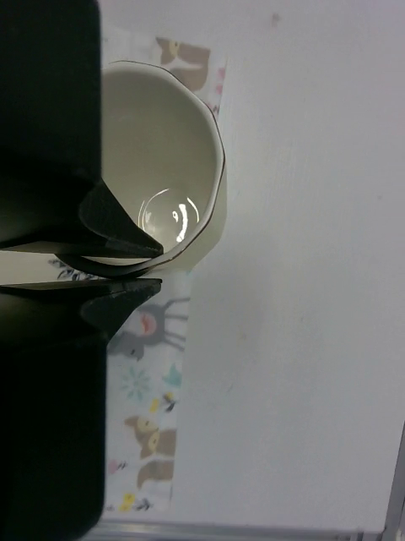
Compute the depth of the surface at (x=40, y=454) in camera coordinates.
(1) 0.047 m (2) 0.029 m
(2)
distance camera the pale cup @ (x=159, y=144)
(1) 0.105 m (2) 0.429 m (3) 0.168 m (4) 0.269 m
(3)
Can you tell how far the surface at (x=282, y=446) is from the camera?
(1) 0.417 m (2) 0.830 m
(1)
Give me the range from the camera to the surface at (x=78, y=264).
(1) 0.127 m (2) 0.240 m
(1)
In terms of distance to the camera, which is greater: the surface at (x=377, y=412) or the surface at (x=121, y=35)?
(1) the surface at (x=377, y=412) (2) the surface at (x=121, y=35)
(1)
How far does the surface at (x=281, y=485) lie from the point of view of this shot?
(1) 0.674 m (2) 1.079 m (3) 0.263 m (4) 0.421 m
(4)
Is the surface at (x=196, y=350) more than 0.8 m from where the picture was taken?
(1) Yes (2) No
(2)
